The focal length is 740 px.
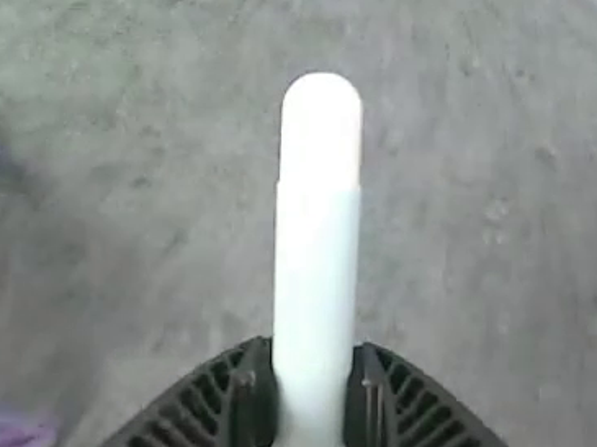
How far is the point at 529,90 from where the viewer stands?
1.169ft

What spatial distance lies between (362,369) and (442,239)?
0.730ft

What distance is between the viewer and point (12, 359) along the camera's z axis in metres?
0.299

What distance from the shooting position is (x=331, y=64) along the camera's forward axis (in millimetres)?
347

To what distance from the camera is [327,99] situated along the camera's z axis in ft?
0.340

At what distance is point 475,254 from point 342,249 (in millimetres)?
236

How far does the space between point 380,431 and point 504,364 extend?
226 mm

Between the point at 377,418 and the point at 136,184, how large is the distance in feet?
0.755

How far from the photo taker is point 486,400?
315 millimetres

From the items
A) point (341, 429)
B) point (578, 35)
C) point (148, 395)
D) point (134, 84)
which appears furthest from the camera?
point (578, 35)

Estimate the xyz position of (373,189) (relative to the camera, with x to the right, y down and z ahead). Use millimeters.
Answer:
(34, -16, 334)

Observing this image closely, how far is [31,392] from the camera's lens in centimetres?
29.7

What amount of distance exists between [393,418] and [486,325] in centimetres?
22.9

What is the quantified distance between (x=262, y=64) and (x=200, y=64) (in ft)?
0.091

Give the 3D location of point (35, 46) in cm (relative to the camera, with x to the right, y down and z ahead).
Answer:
(-11.2, -7.6, 33.2)

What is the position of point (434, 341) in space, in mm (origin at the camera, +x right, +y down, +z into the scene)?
(60, 52, 320)

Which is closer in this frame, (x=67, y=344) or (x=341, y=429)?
(x=341, y=429)

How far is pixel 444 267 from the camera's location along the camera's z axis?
0.329 metres

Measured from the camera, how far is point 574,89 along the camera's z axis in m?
0.360

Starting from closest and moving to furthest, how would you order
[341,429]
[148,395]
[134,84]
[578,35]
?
1. [341,429]
2. [148,395]
3. [134,84]
4. [578,35]

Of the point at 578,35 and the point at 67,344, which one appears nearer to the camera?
the point at 67,344

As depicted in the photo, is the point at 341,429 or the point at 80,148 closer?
the point at 341,429

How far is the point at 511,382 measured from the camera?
318mm
